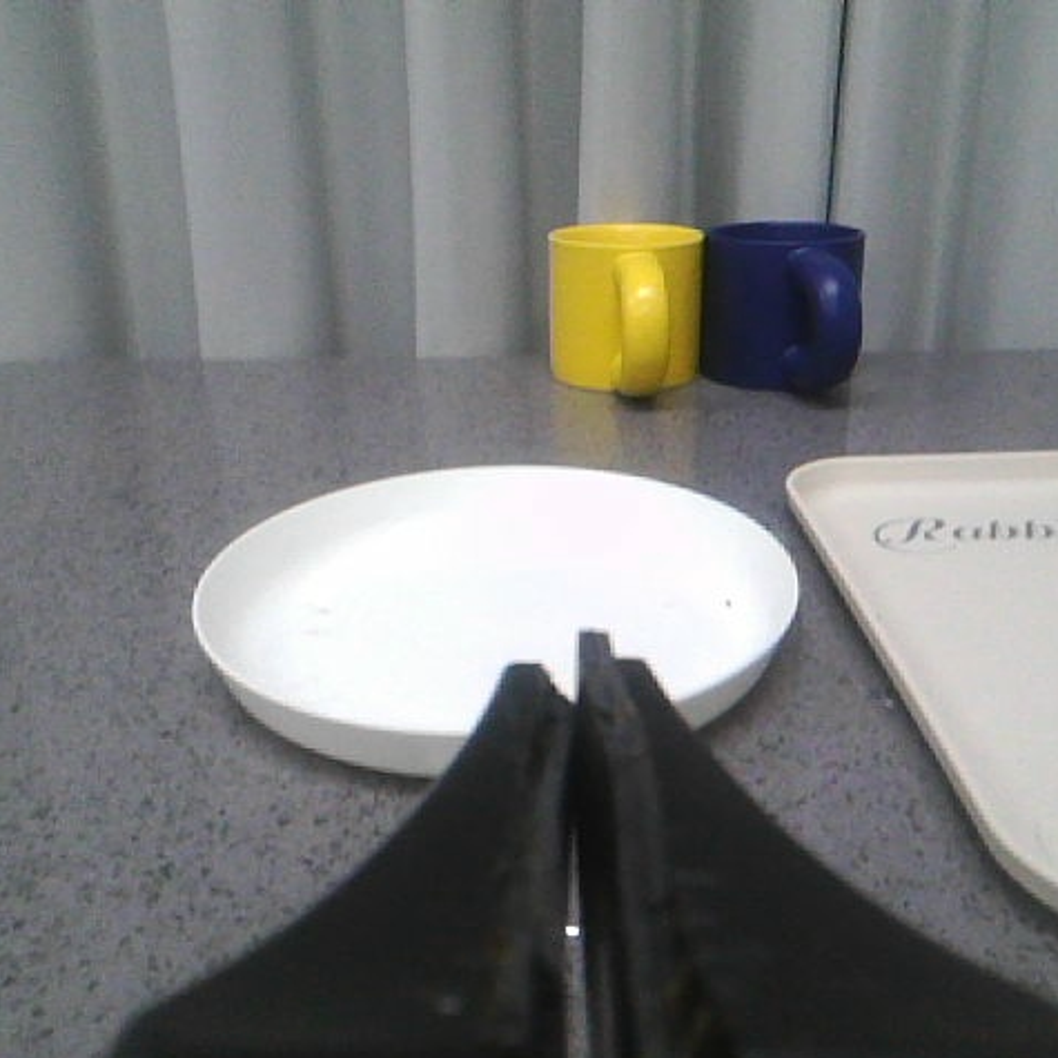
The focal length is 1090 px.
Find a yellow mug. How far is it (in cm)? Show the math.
Location: (624, 310)
Endpoints: (551, 309), (698, 309)
Apparent size = 698 - 551 = 147 px
Physical size: about 8.1 cm
Distance = focal length * physical size / apparent size = 1090 * 8.1 / 147 = 60.1 cm
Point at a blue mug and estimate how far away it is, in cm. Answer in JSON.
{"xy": [782, 279], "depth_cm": 57.4}
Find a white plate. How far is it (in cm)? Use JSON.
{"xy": [361, 618], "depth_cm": 35.3}
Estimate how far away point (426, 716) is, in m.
0.30
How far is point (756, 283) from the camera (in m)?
0.58
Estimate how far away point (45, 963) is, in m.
0.22
